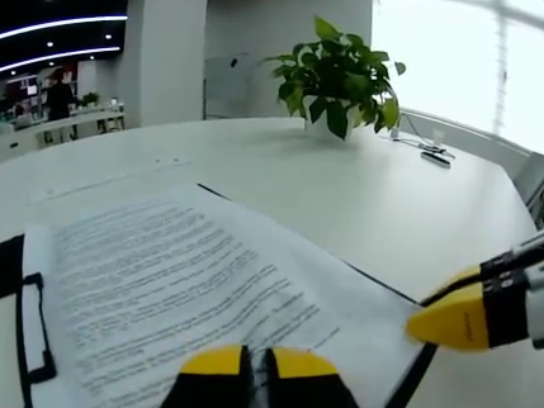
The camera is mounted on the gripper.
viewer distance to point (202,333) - 11.7 centimetres
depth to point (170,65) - 233.7 centimetres
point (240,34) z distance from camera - 297.6 centimetres
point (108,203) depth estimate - 27.1 centimetres
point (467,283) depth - 11.4 centimetres
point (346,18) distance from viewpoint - 205.7 centimetres
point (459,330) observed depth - 8.8 centimetres
